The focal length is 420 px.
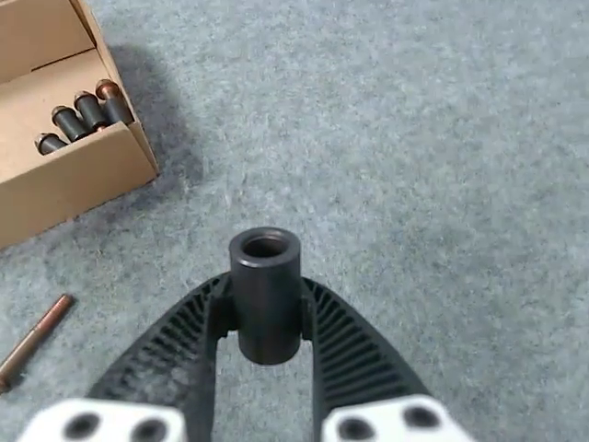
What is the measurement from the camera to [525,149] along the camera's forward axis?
0.313 metres

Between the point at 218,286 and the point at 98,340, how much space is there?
0.203 metres

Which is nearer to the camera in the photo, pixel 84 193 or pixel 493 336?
pixel 493 336

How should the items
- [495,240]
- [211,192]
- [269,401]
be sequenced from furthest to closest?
1. [211,192]
2. [495,240]
3. [269,401]

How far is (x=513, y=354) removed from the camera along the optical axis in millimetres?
254

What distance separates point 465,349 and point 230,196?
0.625 ft

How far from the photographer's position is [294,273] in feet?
0.382

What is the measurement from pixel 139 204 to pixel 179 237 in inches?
1.74

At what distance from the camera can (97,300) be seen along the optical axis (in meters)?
0.292

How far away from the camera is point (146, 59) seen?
15.29 inches

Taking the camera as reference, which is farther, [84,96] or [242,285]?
[84,96]

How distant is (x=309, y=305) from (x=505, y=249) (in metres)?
0.216

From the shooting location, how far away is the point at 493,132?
32.2cm

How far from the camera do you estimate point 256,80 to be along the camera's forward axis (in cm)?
36.5

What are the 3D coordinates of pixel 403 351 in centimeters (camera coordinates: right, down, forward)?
(7.2, 8.5, 26.1)

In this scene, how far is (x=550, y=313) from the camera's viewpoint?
0.263 meters

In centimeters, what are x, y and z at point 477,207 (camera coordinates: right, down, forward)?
(13.4, -0.6, 29.7)

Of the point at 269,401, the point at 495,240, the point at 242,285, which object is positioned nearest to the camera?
the point at 242,285

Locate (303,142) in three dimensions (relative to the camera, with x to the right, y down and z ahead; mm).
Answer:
(12, -59, 333)

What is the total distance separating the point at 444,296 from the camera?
27.3cm

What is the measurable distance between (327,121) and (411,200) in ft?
0.312

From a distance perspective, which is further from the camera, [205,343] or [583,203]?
[583,203]

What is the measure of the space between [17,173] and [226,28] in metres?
0.229
